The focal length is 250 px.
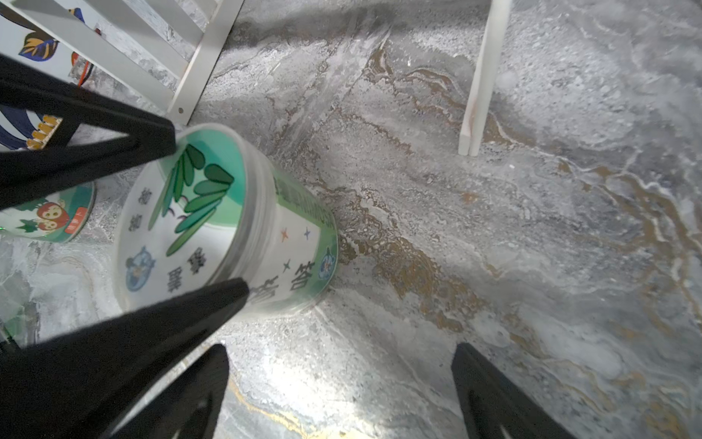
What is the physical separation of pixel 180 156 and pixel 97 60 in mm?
199

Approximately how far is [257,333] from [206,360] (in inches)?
3.94

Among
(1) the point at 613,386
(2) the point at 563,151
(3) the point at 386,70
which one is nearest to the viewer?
(1) the point at 613,386

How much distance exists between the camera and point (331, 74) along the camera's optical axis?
0.718ft

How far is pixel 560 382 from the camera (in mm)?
119

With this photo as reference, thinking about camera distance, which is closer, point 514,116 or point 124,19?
point 514,116

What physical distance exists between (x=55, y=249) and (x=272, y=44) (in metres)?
0.346

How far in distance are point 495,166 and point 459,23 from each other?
108 millimetres

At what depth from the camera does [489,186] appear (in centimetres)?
15.1

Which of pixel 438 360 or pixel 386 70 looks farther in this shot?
pixel 386 70

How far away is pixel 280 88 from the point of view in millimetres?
237

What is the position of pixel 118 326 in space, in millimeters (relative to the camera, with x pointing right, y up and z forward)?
(-56, -24, 60)

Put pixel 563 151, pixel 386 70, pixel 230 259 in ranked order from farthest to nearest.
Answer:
pixel 386 70, pixel 563 151, pixel 230 259

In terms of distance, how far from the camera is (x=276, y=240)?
0.107 meters

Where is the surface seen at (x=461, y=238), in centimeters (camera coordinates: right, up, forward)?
(6.3, -1.0, 14.9)

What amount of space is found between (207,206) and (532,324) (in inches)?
6.19

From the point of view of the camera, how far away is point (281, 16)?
267 mm

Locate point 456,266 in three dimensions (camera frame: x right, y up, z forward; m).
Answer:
(0.059, -0.024, 0.146)

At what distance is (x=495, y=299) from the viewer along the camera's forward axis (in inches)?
5.33

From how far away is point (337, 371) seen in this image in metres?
0.151

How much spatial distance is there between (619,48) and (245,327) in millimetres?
282

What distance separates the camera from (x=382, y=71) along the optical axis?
20.1 cm

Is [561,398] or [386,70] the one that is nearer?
[561,398]
